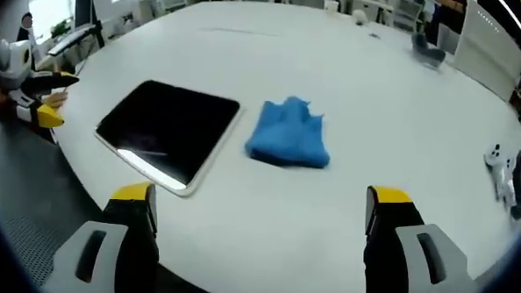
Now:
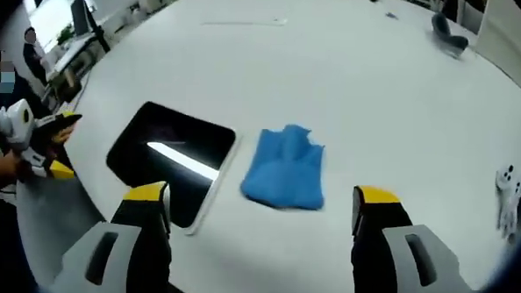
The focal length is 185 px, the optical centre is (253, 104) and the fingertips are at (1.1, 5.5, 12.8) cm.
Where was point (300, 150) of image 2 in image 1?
[303, 115]
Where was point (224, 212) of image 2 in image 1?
[227, 169]
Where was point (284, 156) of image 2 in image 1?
[288, 119]
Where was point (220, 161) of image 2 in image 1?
[224, 126]
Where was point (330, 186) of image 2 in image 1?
[332, 151]
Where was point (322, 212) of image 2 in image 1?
[328, 171]
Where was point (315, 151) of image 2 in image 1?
[315, 120]
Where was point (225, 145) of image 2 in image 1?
[230, 112]
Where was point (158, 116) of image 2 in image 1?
[159, 91]
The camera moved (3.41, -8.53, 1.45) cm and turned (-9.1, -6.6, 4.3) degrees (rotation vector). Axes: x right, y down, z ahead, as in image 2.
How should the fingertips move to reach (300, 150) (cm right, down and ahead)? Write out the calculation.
Same point in image 1: (303, 115)
Lens distortion: small
Without the rotation = (303, 115) rotated by (9.1, 6.6, -4.3) degrees = (327, 81)
Parallax in y = 81 - 150 = -69 px
Pixels from centre = 81 - 104 = -23 px
Depth = (focal length * move down - pixels from centre * move ahead) / parallax = (185 * (-8.53) - (-23) * 1.45) / (-69) = (-1578.05 - (-33.35)) / (-69) = -1544.7 / (-69) = 22.4 cm
Right of the camera: about 6.0 cm
Down from the camera: about 5.9 cm
Offset = (right, down, depth) - fingertips = (6.0, 5.9, 22.4) - (1.1, 5.5, 12.8) = (4.9, 0.4, 9.6) cm
Between the fingers? no
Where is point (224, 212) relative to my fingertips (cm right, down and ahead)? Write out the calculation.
Same point in image 1: (227, 169)
Lens distortion: too large to triangulate
Depth by eye: about 19.6 cm
Right of the camera: about -3.6 cm
Down from the camera: about 13.2 cm
Offset = (right, down, depth) - fingertips = (-3.6, 13.2, 19.6) - (1.1, 5.5, 12.8) = (-4.7, 7.7, 6.8) cm
Between the fingers? no
